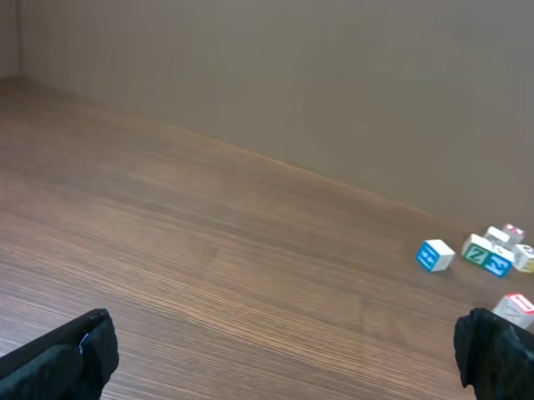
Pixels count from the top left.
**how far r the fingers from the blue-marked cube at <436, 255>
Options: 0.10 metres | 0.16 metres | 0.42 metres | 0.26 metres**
0.42 metres

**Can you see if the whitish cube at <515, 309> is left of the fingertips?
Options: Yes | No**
No

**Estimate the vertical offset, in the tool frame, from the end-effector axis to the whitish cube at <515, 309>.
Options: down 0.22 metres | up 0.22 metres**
down 0.22 metres

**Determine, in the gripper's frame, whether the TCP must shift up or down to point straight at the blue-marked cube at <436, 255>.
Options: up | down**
down

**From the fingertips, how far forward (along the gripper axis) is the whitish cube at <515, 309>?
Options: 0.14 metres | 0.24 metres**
0.24 metres

